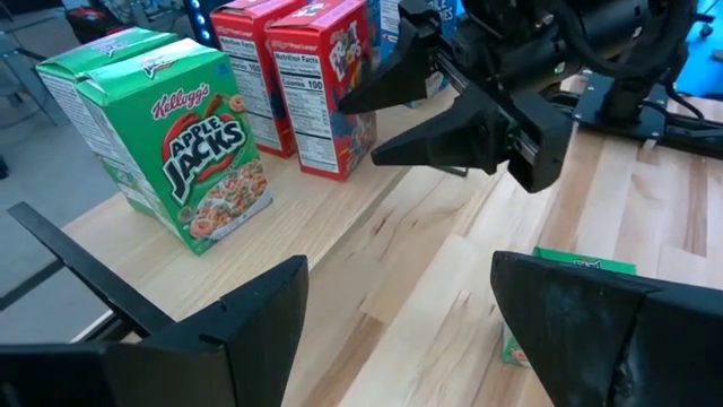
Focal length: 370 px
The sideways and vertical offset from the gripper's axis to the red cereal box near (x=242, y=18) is 98 mm left and 93 mm up.
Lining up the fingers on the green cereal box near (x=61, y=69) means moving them 190 mm left and 59 mm up.
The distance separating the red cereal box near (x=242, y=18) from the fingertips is 234 mm.
